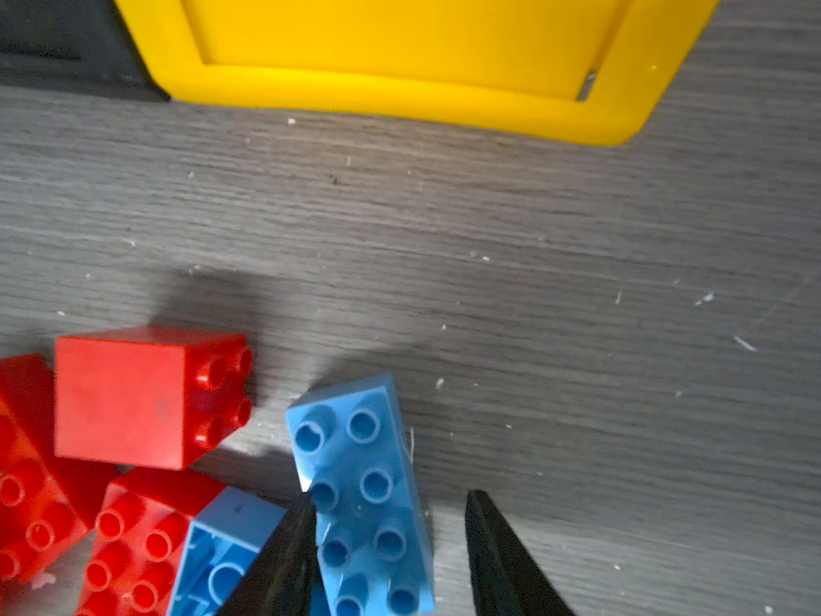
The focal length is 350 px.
In terms of horizontal position, is the gripper to the right of the inverted blue brick at pixel [220, 555]? -> Yes.
State which way the red cube brick at pixel [120, 397] must move sideways for it to be horizontally centred in the photo. -> Right.
Judging by the image, which way, down or up, should the inverted blue brick at pixel [220, 555] go to reach the red cube brick at pixel [120, 397]? -> Up.
Picture the gripper moving 0.8 inches forward the way it points: would its fingertips end up short of the red cube brick at pixel [120, 397]? -> No.
